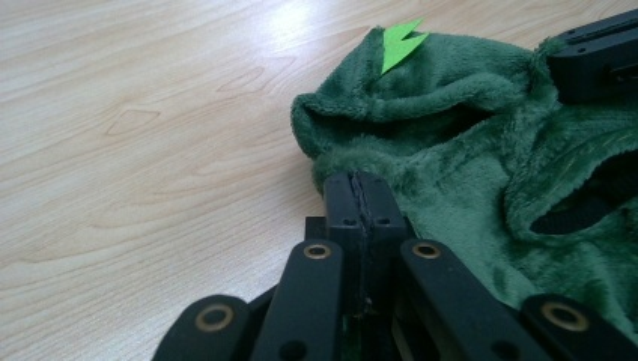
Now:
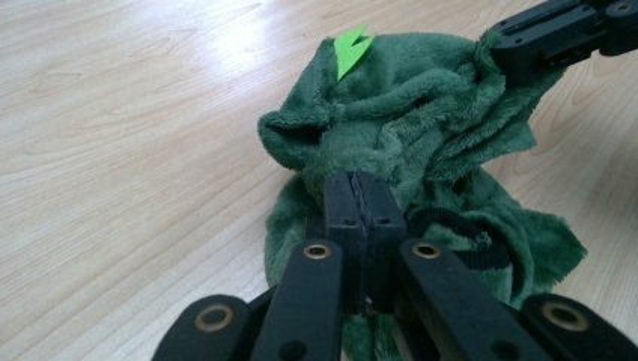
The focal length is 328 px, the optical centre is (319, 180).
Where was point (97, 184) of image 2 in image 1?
[179, 281]
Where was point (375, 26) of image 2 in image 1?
hidden
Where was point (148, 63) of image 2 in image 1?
[239, 103]
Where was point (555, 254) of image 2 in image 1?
out of view
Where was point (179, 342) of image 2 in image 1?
on the gripper
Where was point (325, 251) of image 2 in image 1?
on the gripper
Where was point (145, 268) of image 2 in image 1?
out of view
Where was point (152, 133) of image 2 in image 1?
[247, 206]
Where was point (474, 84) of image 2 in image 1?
moved
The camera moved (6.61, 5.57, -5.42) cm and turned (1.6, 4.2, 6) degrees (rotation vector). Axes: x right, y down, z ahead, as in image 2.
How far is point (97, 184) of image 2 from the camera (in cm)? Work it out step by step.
Match in image 1: (179, 281)
Lens distortion: small
With the camera's turn undone = (179, 281) rotated by (-1.6, -4.2, -6) degrees = (161, 311)
Shift in y = 311 - 184 = 127 px
Pixels from centre = 311 - 180 = 131 px
Depth = (focal length × move down - pixels from centre × move ahead) / shift = (328 × 5.57 - 131 × (-5.42)) / 127 = (1826.96 - (-710.02)) / 127 = 2536.98 / 127 = 20.0 cm
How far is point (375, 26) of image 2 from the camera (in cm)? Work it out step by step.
Match in image 1: hidden, so can't triangulate
Depth by eye ≈ 32.0 cm
